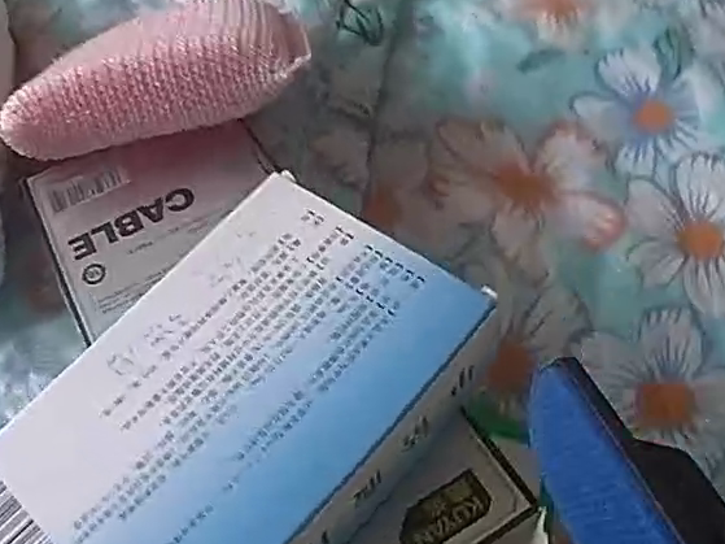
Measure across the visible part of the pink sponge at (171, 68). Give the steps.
Actual span ≈ 10.1 cm
Edge pixels: (2, 111), (305, 35)
Span in pixels = √((305 - 2)² + (111 - 35)²) = 312 px
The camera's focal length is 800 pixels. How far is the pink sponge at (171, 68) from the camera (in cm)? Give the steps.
Distance = focal length · actual span / span in pixels = 800 · 10.1 / 312 = 25.9 cm
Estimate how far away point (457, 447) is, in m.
0.179
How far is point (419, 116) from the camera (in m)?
0.311
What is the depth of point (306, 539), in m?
0.150
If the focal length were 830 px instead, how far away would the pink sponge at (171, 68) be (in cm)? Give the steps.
Distance = focal length · actual span / span in pixels = 830 · 10.1 / 312 = 26.9 cm
